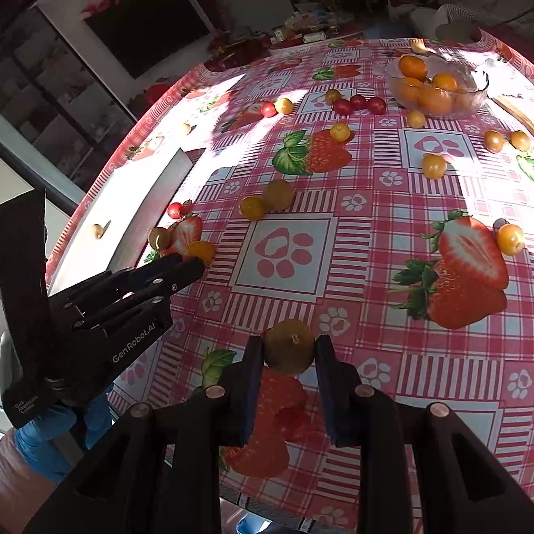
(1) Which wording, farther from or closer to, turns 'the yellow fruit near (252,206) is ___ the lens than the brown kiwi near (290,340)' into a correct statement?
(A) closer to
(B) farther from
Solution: B
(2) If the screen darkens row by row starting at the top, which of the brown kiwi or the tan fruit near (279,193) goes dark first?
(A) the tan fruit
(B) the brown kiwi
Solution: A
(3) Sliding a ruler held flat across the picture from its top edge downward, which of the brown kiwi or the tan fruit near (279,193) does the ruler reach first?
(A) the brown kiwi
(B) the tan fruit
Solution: B
